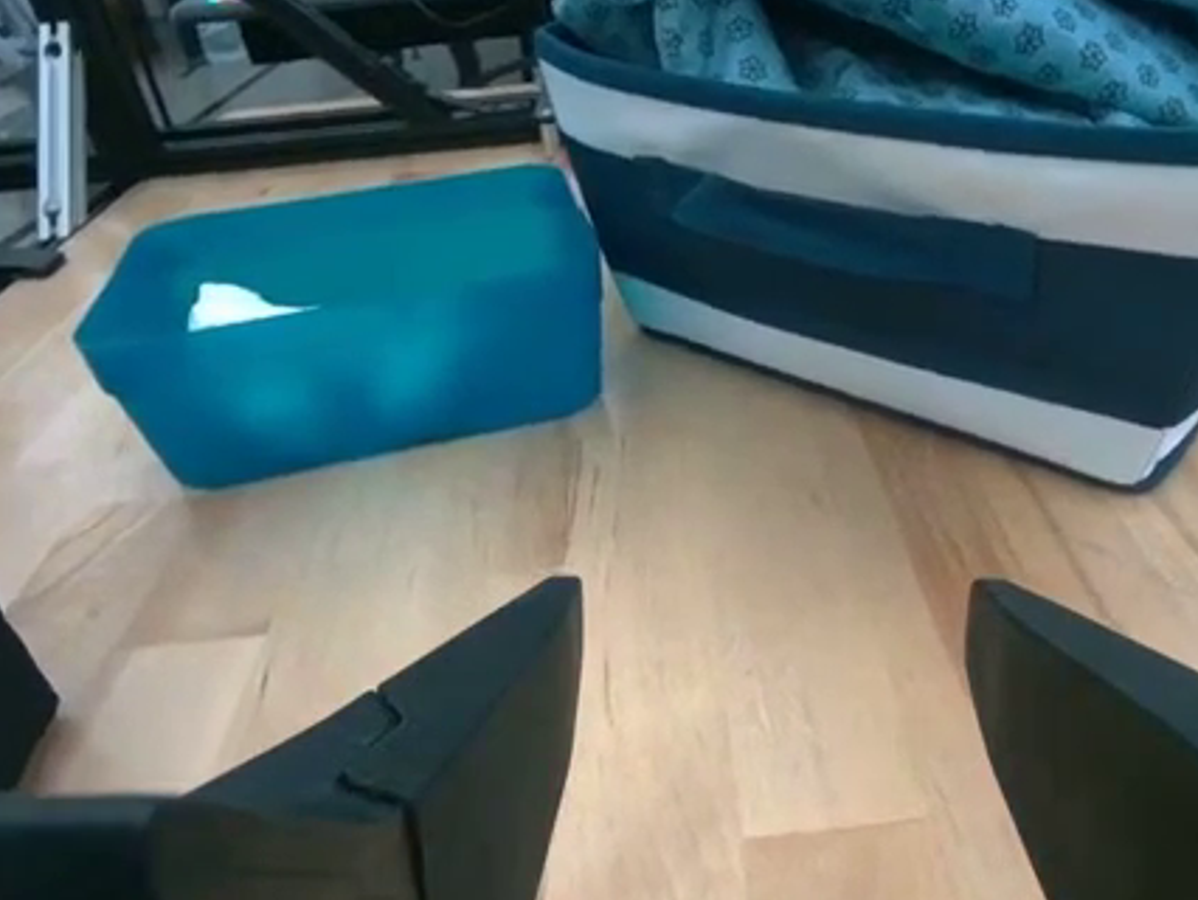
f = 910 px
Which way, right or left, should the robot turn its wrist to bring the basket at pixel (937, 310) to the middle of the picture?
right
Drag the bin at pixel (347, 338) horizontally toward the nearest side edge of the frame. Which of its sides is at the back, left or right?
right
